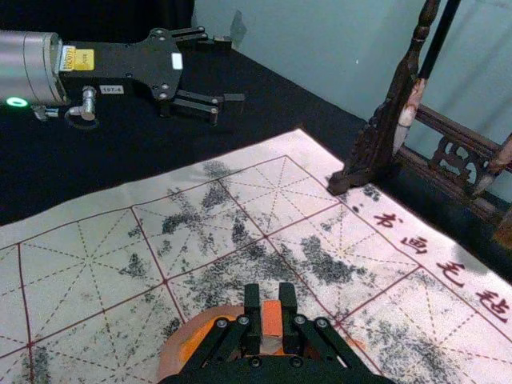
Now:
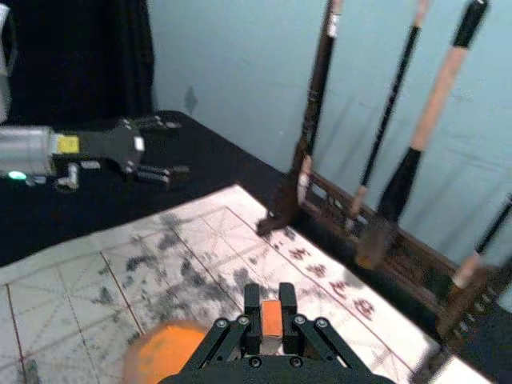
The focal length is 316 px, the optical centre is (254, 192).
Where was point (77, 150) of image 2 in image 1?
[92, 68]
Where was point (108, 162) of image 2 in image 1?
[135, 86]
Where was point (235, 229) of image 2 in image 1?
[300, 184]
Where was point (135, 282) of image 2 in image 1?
[173, 248]
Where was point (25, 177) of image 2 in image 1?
[27, 104]
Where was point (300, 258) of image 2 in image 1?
[390, 226]
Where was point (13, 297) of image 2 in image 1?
[23, 261]
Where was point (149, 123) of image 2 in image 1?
[190, 35]
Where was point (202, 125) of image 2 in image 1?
[251, 59]
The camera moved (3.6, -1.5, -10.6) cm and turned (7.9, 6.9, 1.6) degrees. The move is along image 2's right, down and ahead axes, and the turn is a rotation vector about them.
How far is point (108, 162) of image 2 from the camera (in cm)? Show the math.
Same point in image 1: (135, 86)
Lens distortion: small
With the camera's turn undone = (135, 86) rotated by (-7.9, -6.9, -1.6) degrees = (92, 132)
Parallax in y = 132 - 162 = -30 px
Pixels from centre = 132 - 192 = -60 px
Depth = (focal length * move down - pixels from centre * move ahead) / parallax = (316 * (-1.5) - (-60) * (-10.6)) / (-30) = (-474 - 636) / (-30) = -1110 / (-30) = 37.0 cm
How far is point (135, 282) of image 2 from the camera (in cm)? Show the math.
Same point in image 1: (173, 248)
Lens distortion: small
With the camera's turn undone = (173, 248) rotated by (-7.9, -6.9, -1.6) degrees = (129, 301)
Parallax in y = 301 - 282 = 19 px
Pixels from centre = 301 - 192 = 109 px
Depth = (focal length * move down - pixels from centre * move ahead) / parallax = (316 * (-1.5) - 109 * (-10.6)) / 19 = (-474 - (-1155.4)) / 19 = 681.4 / 19 = 35.9 cm
